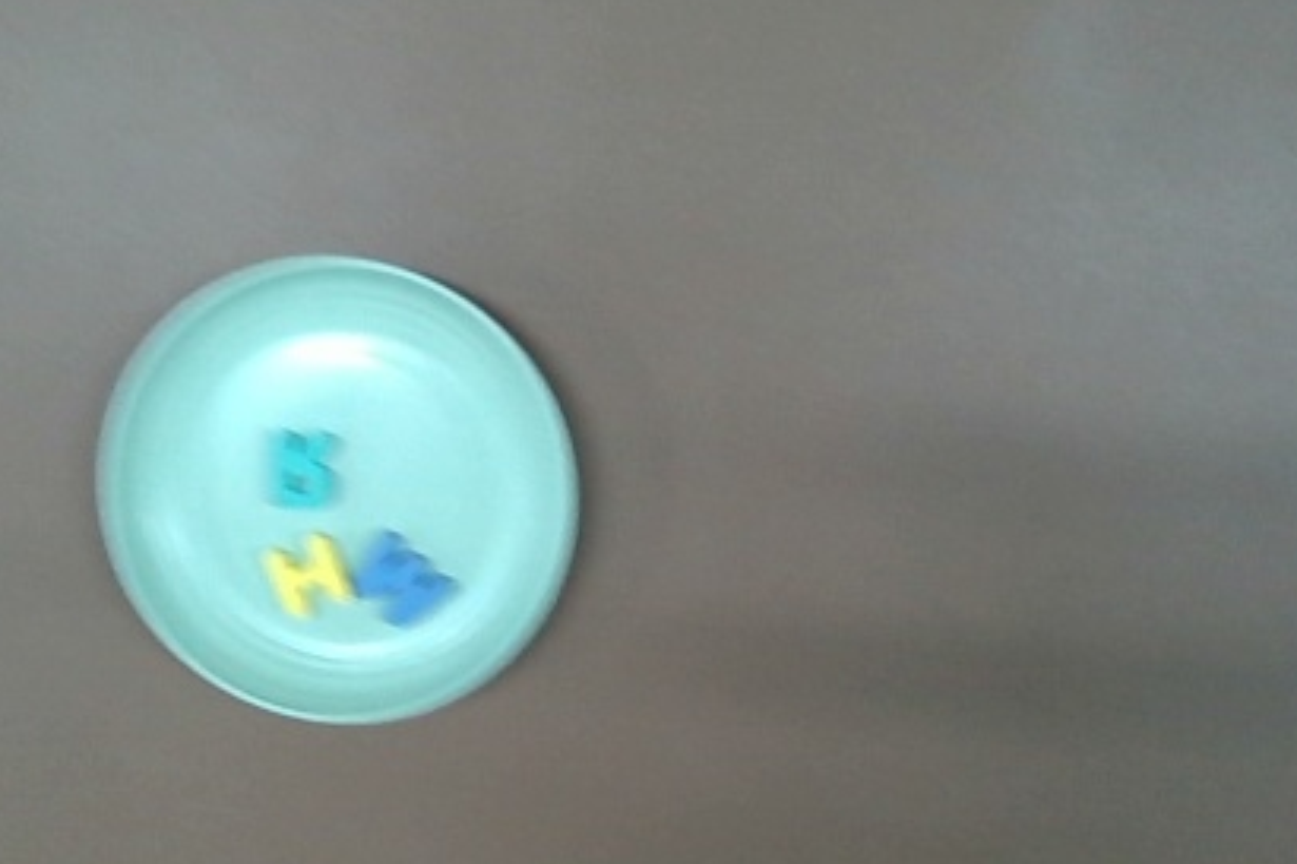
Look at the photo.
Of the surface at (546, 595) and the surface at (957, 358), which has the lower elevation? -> The surface at (957, 358).
